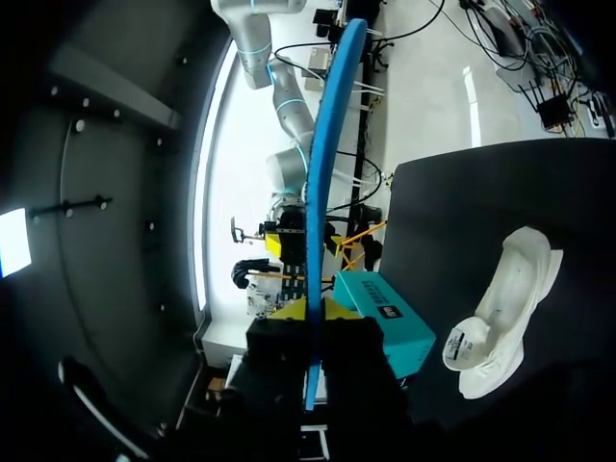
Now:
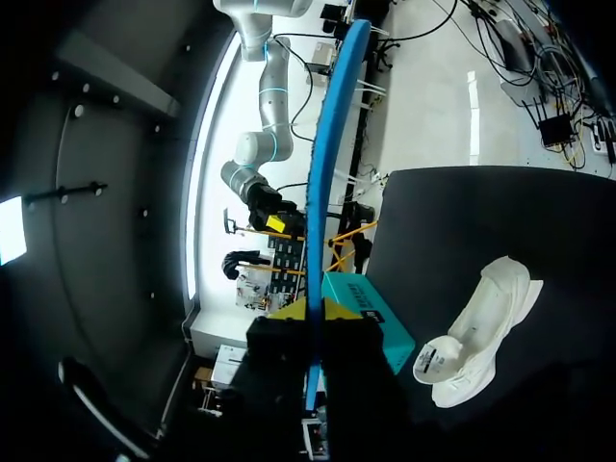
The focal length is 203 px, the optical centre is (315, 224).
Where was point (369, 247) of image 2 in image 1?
[379, 248]
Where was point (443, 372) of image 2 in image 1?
[472, 358]
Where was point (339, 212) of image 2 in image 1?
[346, 215]
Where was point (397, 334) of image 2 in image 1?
[417, 328]
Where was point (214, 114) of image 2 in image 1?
[215, 124]
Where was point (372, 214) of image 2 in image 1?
[380, 214]
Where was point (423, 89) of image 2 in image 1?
[421, 85]
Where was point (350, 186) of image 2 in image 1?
[356, 188]
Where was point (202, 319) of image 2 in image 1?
[214, 329]
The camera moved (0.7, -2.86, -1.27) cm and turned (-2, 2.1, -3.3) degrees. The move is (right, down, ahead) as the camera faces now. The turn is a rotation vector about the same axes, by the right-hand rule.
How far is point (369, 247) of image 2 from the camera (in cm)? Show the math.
Match in image 1: (379, 248)
Lens distortion: small
Without the rotation = (379, 248) rotated by (2, -2.1, 3.3) degrees = (369, 244)
Parallax in y = 244 - 247 = -3 px, too small to triangulate
Depth ~ 242.1 cm
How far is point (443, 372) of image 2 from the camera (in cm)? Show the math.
Match in image 1: (472, 358)
Lens distortion: too large to triangulate
Depth ~ 18.3 cm
